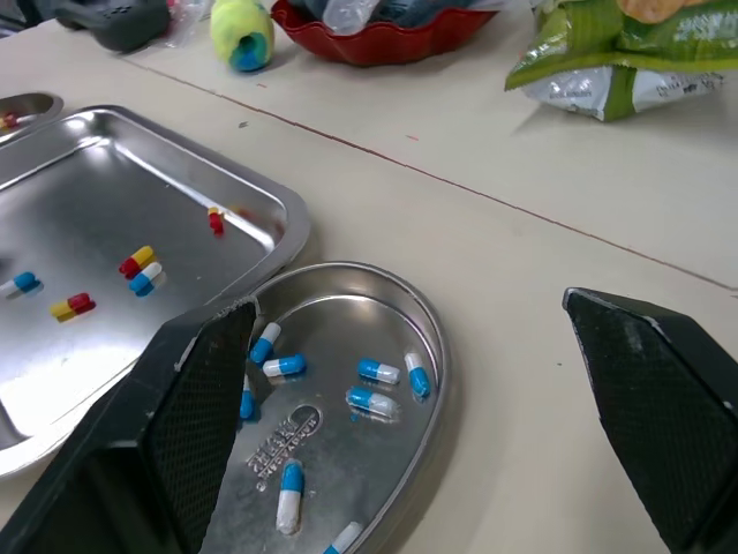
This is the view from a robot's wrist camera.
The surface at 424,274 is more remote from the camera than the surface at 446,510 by 7.8 centimetres.
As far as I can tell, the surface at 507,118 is 33.3 centimetres from the camera.
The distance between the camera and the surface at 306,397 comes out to 20.0 centimetres.
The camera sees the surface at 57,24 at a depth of 66.6 centimetres.
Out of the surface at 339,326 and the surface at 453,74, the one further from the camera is the surface at 453,74.
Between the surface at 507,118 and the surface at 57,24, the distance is 70.9 centimetres.
